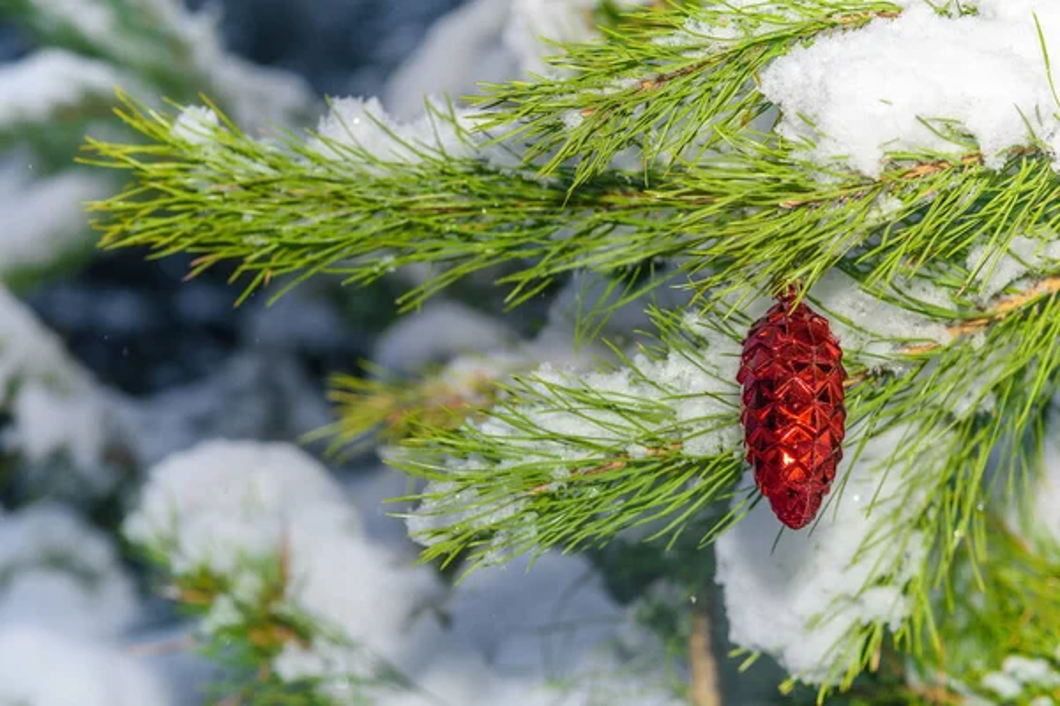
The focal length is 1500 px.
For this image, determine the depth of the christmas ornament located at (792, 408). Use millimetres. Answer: Somewhere near 581 mm.
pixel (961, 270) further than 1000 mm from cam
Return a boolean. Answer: false
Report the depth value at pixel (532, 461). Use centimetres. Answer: About 64.2 cm.
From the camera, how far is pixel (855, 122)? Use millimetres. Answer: Maybe 574 mm.
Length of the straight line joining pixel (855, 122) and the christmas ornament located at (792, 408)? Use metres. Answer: Straight line: 0.112 m.
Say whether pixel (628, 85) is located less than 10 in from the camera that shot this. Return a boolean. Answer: false
